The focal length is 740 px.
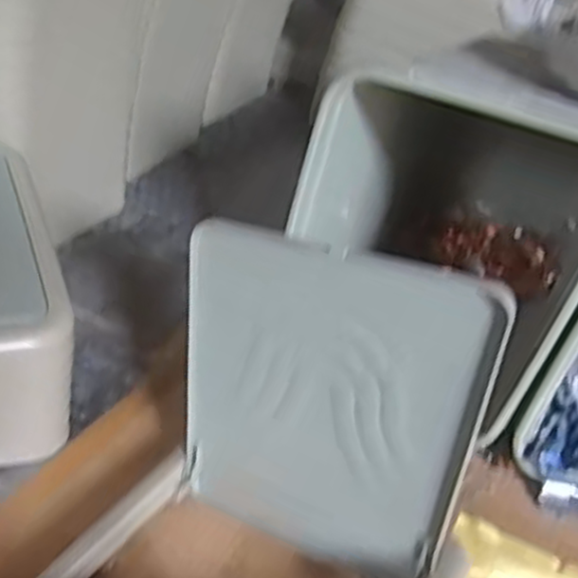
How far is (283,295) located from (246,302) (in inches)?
0.87

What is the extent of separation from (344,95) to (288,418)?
0.817ft

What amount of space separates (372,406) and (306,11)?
4.505 feet

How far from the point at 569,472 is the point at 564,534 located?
5.5 cm

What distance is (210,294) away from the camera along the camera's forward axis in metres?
0.452

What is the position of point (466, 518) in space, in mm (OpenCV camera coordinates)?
(130, 174, 570)

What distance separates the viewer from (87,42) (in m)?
0.699

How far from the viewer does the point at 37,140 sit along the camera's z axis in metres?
0.695

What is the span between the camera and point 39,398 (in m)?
0.495

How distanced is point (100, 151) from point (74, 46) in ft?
0.435

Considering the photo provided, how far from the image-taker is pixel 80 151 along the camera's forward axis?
0.761 m

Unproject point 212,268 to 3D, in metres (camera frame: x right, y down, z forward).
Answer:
(-0.047, -0.011, 0.447)

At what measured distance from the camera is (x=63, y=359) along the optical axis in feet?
1.597

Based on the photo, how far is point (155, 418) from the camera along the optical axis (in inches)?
23.14

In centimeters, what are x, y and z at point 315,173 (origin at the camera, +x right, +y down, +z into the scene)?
(1.5, -8.4, 61.2)

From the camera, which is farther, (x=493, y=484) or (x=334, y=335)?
(x=493, y=484)

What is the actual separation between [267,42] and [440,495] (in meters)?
0.864

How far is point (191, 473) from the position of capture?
1.691 ft

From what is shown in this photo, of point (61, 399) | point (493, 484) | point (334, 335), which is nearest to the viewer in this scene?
point (334, 335)

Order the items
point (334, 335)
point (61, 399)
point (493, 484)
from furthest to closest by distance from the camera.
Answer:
1. point (493, 484)
2. point (61, 399)
3. point (334, 335)

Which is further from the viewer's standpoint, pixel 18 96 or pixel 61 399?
pixel 18 96

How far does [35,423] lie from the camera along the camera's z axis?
1.670 ft
